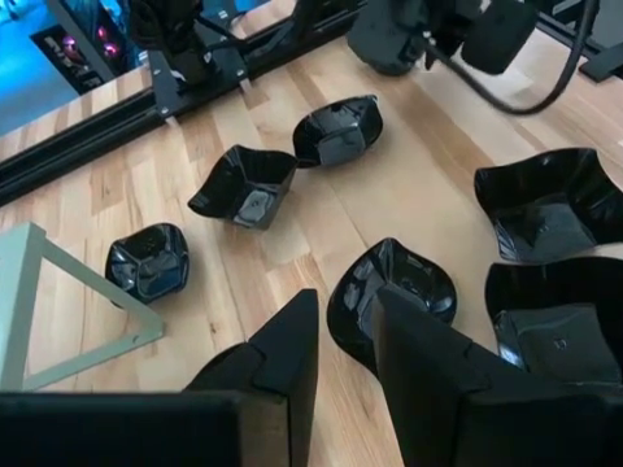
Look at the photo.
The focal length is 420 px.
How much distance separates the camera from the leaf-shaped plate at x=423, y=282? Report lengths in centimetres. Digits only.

29.9

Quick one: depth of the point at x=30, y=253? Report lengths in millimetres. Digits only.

242

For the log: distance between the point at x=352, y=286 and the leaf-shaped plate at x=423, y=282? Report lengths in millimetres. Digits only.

51

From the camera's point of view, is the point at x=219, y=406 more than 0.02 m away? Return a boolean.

True

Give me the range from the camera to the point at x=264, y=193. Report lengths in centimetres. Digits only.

40.4

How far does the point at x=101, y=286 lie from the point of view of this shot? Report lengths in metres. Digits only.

0.307

